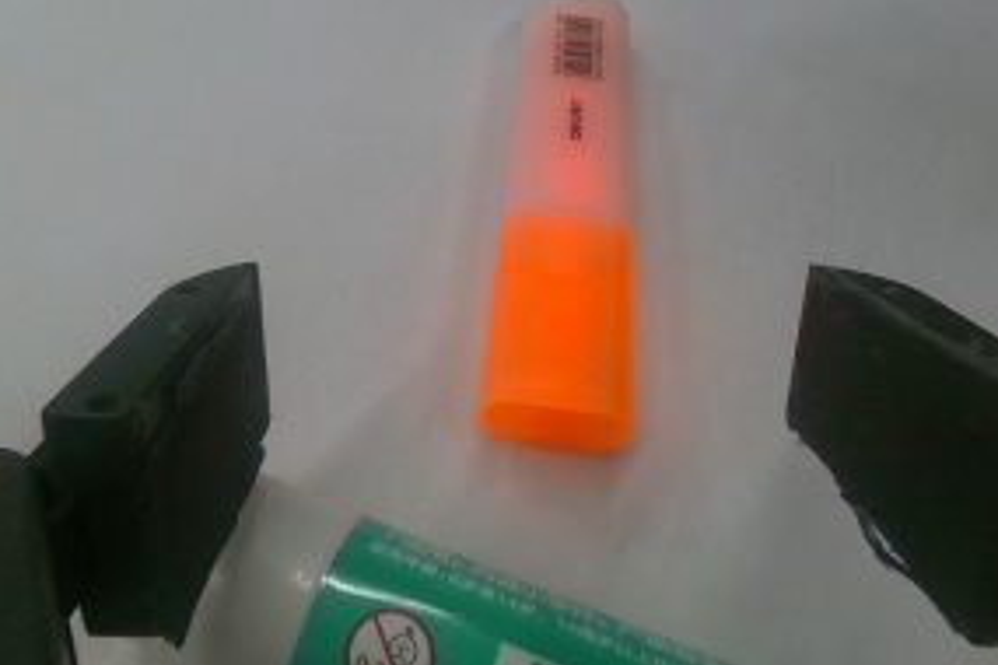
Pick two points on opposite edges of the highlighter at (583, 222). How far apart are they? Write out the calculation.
Physical span ≈ 2.3 cm
Edge pixels: (502, 222), (628, 222)
Apparent span = 628 - 502 = 126 px
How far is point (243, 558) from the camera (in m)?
0.09
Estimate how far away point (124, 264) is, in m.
0.15
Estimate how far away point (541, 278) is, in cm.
12.9
